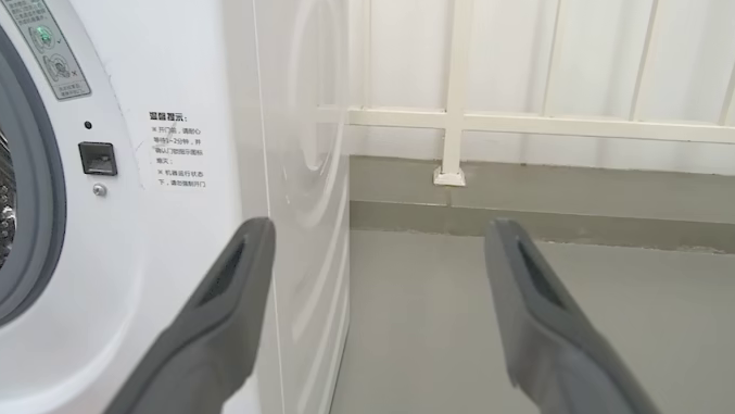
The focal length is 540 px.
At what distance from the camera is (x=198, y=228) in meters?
0.362

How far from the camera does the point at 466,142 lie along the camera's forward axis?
59.58 inches

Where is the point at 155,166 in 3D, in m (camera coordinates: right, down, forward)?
(-0.139, -0.026, 0.345)

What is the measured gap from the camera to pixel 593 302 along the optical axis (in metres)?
1.085

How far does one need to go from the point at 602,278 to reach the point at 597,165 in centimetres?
45.0

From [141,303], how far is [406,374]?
59.3cm

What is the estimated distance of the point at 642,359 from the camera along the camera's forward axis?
3.058 ft

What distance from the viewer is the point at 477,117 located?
53.23 inches

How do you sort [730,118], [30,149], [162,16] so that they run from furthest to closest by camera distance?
[730,118] → [30,149] → [162,16]

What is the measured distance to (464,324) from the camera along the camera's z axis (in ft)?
3.340

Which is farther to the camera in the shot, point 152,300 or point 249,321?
point 152,300

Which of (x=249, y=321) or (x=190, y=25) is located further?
(x=190, y=25)

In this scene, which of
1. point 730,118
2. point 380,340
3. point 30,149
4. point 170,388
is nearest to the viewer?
point 170,388

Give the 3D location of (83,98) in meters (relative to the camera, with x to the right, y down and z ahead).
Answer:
(-0.193, -0.073, 0.353)

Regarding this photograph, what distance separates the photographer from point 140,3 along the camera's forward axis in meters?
0.302

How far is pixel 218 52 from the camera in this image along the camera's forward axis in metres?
0.312

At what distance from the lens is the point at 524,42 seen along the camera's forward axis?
134.9 centimetres

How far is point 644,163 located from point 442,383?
0.965 metres

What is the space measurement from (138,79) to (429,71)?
1.147 metres

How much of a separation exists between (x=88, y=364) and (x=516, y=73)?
1221 mm

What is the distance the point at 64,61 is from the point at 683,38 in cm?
138.3

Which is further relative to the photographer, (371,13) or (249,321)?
(371,13)

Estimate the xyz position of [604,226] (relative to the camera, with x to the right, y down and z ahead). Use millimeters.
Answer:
(562, 46, 1271)
